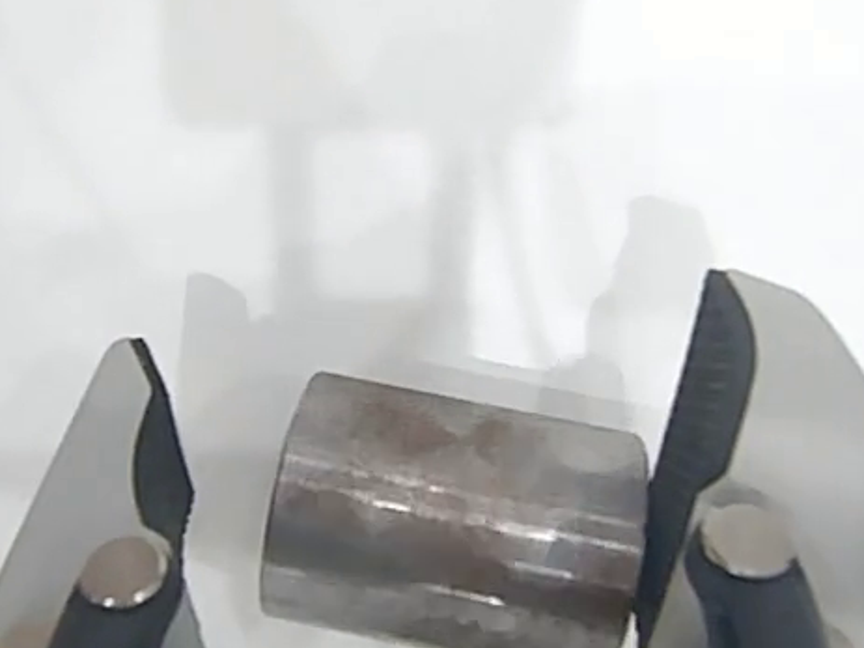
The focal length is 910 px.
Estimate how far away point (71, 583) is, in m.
0.090
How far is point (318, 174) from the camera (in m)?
0.147
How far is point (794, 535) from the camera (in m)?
0.089
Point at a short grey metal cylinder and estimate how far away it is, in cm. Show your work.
Position in the image: (463, 527)
Edges: (273, 488), (640, 563)
Size in the image = sqrt((640 - 273)^2 + (563 - 488)^2) = 375 px
Physical size ≈ 4.5 cm
Distance from the camera = focal length * physical size / size in the image = 910 * 4.5 / 375 = 10.9 cm
